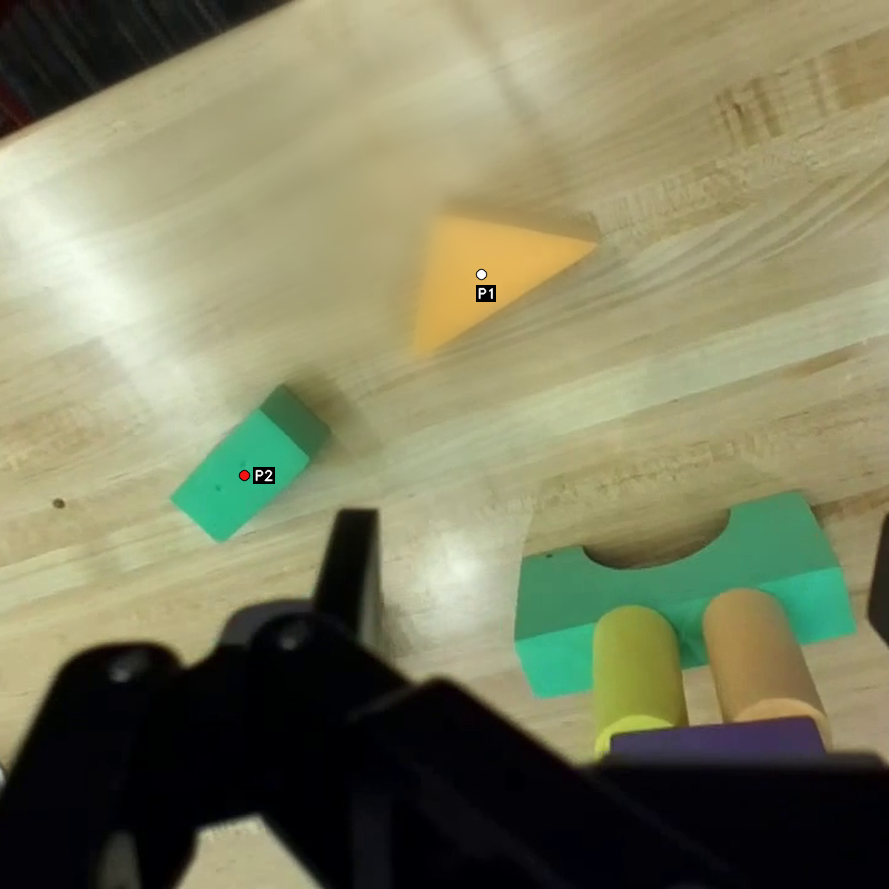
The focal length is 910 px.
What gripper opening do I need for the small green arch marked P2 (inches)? 1.5 inches
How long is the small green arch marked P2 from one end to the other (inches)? 3.3 inches
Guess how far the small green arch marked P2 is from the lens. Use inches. 18.0 inches
